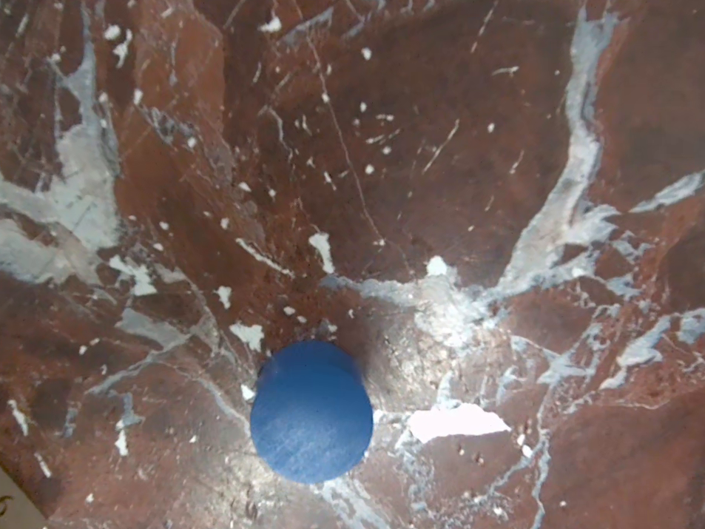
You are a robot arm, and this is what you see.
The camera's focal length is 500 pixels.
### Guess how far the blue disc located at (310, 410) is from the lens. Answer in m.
0.117 m.

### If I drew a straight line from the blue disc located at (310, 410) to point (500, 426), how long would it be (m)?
0.058 m.

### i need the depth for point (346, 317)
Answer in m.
0.130 m.

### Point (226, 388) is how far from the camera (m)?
0.131 m.

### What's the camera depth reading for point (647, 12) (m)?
0.122 m.

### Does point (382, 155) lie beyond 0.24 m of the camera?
No.

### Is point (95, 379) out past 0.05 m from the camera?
Yes.

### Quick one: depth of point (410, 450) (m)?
0.140 m.

